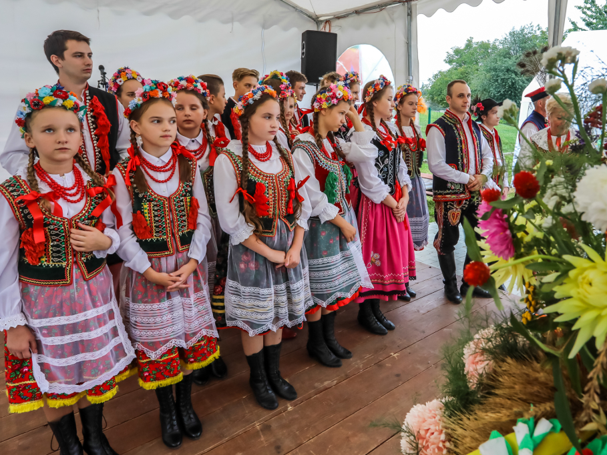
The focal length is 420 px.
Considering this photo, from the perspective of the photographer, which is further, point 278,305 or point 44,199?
point 278,305

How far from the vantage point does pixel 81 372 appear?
1.57m

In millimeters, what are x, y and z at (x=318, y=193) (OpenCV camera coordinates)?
(82, -184, 2269)

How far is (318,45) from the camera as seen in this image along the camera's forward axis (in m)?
5.52

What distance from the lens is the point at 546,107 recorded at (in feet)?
8.66

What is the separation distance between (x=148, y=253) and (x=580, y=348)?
1569mm

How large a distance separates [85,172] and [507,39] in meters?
5.25

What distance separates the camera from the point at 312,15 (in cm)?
600

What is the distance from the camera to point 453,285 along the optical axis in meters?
3.27

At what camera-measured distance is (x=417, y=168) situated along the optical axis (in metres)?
3.29

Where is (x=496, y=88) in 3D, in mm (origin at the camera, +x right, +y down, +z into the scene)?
(2341, -1690, 5173)

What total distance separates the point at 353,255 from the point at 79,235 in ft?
4.84

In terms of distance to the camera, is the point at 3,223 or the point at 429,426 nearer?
the point at 429,426

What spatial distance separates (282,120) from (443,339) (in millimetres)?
1672

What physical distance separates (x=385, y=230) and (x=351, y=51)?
4318 millimetres

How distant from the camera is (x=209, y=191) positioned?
2.26 meters

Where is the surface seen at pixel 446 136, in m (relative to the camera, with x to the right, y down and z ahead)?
(1.05, -0.67, 3.14)

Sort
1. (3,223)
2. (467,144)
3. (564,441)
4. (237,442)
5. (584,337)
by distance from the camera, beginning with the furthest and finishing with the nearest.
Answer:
(467,144), (237,442), (3,223), (564,441), (584,337)

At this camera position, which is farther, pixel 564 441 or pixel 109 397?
pixel 109 397

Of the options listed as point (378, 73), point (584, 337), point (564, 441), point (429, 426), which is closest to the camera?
point (584, 337)

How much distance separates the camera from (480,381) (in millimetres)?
806

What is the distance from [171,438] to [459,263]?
302 centimetres

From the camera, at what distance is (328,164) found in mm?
2366
